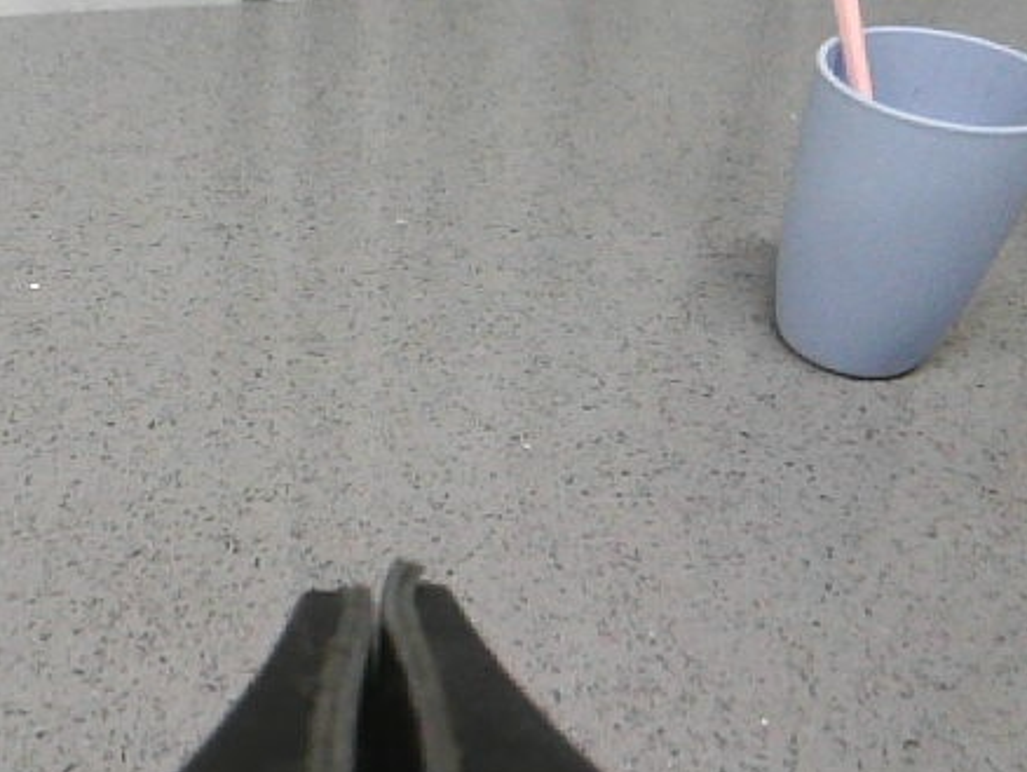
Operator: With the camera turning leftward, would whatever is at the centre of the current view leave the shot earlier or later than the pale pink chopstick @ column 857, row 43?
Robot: Later
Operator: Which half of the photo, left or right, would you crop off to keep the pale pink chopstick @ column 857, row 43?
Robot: Left
